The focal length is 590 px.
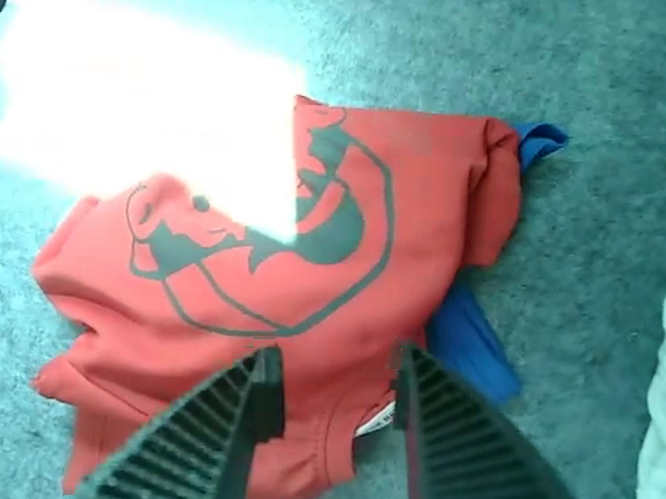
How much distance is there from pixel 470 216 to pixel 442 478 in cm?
20.3

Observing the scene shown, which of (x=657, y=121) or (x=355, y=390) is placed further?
(x=657, y=121)

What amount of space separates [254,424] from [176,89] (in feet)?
0.928

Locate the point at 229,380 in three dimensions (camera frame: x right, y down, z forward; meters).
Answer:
(-0.021, 0.027, 0.119)

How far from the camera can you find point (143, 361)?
0.272 metres

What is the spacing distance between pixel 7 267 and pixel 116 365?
0.438 feet

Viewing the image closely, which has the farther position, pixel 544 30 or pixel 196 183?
pixel 544 30

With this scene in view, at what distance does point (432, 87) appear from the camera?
326 mm

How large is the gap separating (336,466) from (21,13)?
348 millimetres

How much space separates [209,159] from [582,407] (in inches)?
8.52

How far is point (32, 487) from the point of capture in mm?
329

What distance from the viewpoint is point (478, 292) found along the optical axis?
0.303 meters

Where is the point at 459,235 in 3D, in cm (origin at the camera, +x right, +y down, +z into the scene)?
(5.5, -0.6, 26.3)

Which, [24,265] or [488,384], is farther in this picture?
[24,265]

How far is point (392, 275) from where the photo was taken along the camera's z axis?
263mm

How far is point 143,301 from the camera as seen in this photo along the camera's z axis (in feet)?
0.911

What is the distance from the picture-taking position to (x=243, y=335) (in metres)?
0.257

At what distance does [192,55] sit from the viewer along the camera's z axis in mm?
359

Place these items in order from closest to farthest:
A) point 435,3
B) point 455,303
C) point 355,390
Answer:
point 355,390 → point 455,303 → point 435,3

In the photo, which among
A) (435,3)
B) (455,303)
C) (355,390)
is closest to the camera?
(355,390)

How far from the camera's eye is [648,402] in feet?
0.882

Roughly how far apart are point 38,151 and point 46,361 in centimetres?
13.0

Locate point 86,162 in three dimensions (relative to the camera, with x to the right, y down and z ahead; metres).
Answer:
(-0.150, -0.053, 0.359)
